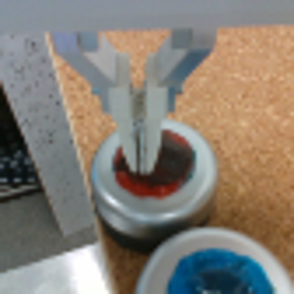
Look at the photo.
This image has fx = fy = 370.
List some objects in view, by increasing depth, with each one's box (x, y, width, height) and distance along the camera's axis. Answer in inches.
1. blue object: [168, 248, 105, 46], 5.8 in
2. white bowl: [136, 228, 158, 66], 6.0 in
3. silver metal jar: [91, 119, 126, 126], 6.9 in

